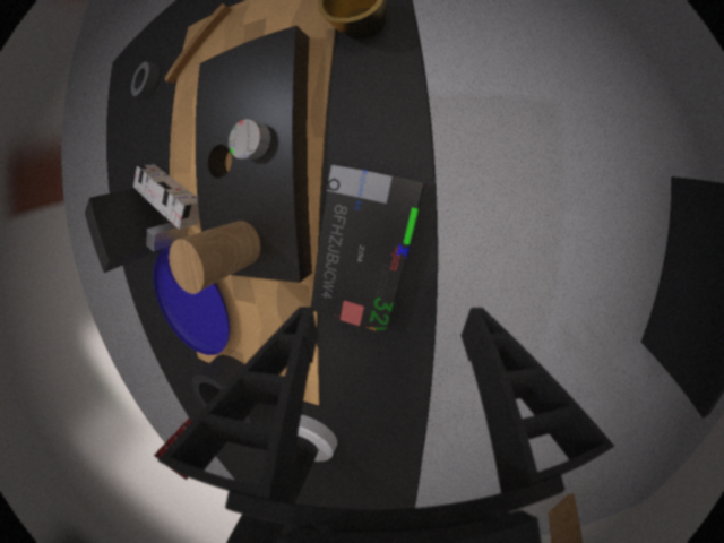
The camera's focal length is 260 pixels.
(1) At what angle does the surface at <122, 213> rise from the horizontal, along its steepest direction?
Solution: Roughly 90°.
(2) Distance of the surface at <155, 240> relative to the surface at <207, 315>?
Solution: Roughly 11.7 centimeters.
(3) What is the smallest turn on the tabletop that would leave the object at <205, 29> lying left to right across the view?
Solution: Roughly 38°.
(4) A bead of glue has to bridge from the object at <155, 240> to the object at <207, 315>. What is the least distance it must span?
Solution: Roughly 0.6 centimeters.
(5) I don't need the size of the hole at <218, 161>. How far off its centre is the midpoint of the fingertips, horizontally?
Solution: Roughly 18.2 centimeters.
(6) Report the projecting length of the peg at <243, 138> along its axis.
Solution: Roughly 1.4 centimeters.
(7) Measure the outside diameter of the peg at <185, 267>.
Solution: Roughly 3.9 centimeters.
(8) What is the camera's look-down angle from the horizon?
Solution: Roughly 66°.
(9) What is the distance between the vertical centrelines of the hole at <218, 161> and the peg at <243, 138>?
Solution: Roughly 4.3 centimeters.
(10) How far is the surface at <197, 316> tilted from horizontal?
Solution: Roughly 0°.
